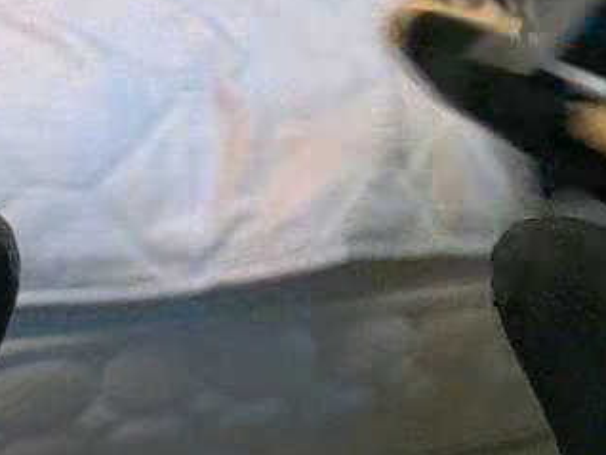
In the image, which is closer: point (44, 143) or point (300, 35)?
point (44, 143)

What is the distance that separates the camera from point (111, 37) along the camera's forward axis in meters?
0.433

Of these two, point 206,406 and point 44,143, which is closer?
point 44,143

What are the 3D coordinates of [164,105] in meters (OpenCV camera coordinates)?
(-0.075, -0.066, 0.417)

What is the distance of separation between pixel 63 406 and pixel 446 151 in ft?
0.857

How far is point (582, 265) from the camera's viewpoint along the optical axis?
91mm

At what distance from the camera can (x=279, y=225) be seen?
0.411 metres

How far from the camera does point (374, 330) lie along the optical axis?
484 millimetres

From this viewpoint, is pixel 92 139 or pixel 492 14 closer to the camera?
pixel 92 139

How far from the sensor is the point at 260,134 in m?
0.428

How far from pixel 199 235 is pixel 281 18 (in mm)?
166

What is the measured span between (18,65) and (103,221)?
0.326ft

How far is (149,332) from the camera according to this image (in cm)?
41.3

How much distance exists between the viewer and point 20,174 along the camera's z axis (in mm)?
372

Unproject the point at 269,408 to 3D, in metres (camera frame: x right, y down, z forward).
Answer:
(-0.022, 0.113, 0.500)

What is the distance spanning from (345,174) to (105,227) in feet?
0.440

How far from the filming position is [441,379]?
21.76 inches

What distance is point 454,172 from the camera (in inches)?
18.28

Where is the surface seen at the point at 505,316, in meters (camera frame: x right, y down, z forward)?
(0.026, 0.012, 0.109)

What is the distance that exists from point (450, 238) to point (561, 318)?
37.5 cm

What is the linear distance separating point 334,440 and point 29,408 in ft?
0.741
